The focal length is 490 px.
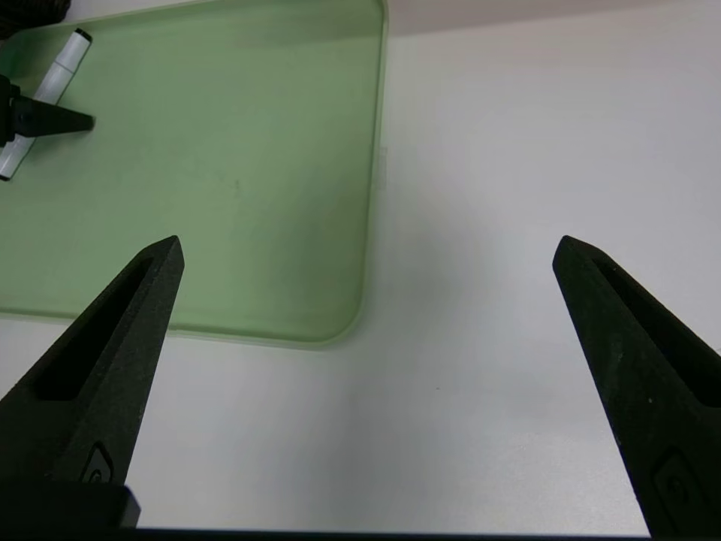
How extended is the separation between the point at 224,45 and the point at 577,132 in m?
0.274

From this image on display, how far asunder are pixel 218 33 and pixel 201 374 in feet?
0.900

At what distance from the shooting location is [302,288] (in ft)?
1.103

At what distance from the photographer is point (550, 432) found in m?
0.285

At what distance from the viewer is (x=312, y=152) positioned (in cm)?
35.3

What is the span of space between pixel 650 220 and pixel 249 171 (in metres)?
0.264

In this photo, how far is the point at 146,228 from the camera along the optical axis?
375 millimetres

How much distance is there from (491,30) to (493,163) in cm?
9.6

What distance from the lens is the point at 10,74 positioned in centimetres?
44.1

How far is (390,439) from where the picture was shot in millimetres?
305

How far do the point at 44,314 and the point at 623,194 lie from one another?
0.436 metres

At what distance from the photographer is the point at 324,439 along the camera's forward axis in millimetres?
315

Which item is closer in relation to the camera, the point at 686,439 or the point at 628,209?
the point at 686,439

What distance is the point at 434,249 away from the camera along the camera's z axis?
0.321 m

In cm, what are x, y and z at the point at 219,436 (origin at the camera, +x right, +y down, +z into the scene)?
(-9.8, 11.6, 33.2)

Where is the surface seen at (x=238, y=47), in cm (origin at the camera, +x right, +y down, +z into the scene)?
(-9.9, -17.9, 38.5)

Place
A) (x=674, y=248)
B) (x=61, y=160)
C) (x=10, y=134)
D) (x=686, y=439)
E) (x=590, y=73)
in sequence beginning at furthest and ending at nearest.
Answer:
(x=61, y=160)
(x=10, y=134)
(x=590, y=73)
(x=674, y=248)
(x=686, y=439)

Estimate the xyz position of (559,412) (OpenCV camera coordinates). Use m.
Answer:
(0.113, 0.082, 0.286)

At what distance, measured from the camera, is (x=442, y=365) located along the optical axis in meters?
0.306

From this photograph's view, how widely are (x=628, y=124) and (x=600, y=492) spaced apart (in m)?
0.215

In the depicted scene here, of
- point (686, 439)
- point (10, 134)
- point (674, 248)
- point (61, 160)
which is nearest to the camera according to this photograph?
point (686, 439)

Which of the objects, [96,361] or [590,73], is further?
[590,73]

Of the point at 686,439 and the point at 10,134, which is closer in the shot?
the point at 686,439
